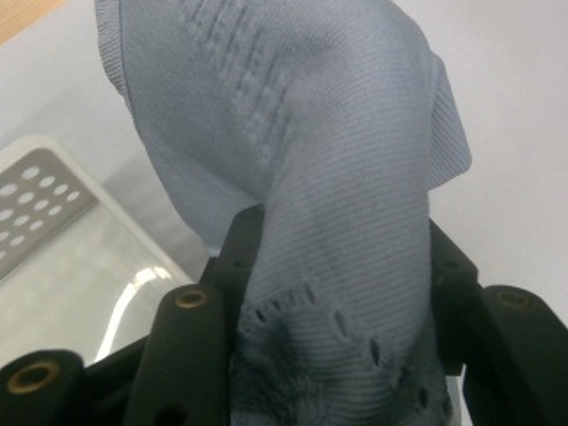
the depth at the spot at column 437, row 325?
78 millimeters

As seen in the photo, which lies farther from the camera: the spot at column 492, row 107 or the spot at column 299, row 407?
the spot at column 492, row 107

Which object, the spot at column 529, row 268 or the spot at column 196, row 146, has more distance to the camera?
the spot at column 529, row 268

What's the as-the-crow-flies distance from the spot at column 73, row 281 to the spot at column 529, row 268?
348 millimeters

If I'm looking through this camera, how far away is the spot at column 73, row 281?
271 millimeters

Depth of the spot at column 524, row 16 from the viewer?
351 millimeters

